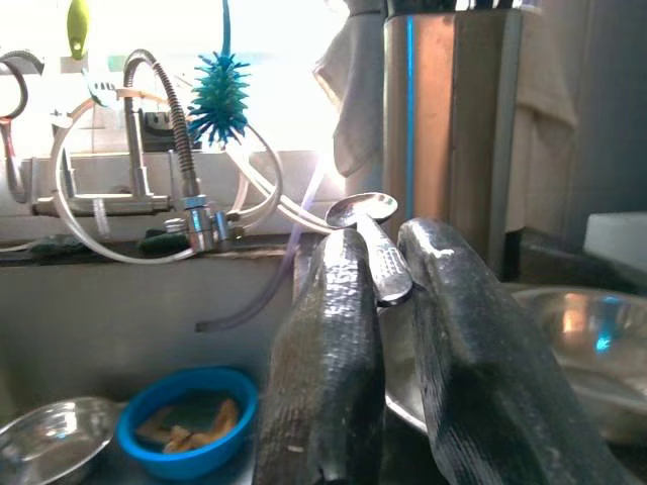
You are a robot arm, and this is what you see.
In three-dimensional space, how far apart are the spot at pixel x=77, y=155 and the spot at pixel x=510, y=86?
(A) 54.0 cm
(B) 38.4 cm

(A)

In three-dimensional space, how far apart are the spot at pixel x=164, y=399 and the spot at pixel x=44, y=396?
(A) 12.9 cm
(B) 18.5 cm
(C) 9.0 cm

(B)

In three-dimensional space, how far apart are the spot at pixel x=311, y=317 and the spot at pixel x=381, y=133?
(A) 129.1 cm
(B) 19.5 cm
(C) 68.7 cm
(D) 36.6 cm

(D)

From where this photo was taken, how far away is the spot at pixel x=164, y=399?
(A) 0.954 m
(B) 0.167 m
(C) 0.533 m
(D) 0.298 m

(C)

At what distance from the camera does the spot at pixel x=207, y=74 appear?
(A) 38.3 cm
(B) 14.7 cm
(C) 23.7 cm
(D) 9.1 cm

(A)

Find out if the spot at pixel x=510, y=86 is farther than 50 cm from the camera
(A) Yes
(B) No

(B)

